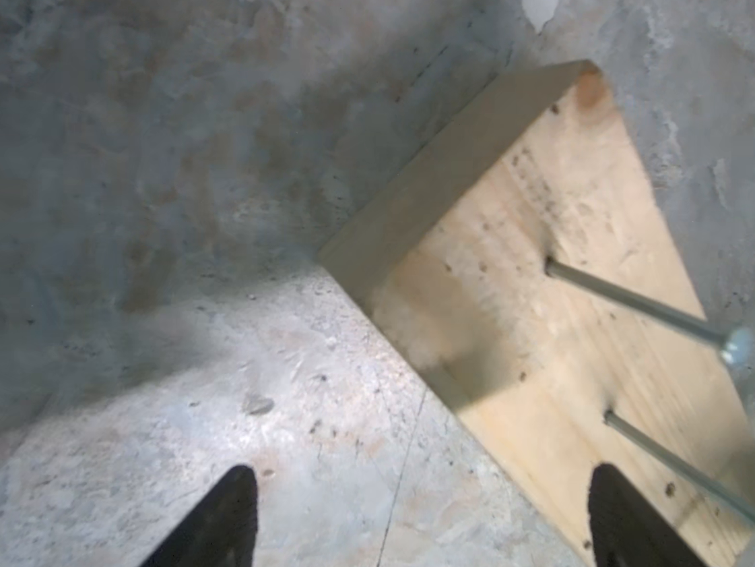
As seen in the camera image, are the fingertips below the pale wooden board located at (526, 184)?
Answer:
Yep.
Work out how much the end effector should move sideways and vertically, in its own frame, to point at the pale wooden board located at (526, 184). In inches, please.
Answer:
right by 0.9; up by 1.9
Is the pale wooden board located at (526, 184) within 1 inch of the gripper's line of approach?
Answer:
Nope.
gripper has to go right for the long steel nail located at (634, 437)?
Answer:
Yep.
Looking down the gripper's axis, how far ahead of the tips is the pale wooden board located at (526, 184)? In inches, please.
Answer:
1.4
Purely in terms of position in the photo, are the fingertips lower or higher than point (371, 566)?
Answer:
Higher.
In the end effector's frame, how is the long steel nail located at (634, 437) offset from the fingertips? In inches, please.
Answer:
right by 2.5; down by 1.0; forward by 1.2
